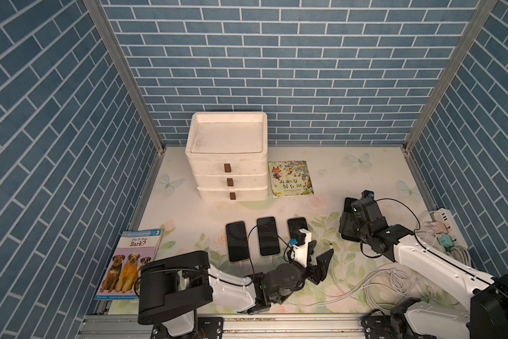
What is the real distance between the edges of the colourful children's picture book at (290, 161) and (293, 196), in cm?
17.6
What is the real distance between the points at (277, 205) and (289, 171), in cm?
17.4
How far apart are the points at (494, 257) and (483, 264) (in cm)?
6.3
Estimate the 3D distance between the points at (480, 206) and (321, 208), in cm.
51.8
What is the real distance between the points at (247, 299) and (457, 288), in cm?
41.1
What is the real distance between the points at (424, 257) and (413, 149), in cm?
84.3
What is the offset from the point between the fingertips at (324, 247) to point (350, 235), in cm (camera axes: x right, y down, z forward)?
8.6, -2.6, 3.4
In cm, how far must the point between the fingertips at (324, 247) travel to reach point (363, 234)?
12.1
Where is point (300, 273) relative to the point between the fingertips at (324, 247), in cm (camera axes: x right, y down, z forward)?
-7.8, 4.1, -8.5
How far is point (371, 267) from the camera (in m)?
0.88
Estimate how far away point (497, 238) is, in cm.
77.8
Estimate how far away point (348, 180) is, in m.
1.12
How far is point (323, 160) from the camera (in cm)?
118.3
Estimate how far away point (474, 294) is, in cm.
44.1
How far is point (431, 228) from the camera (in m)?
0.94
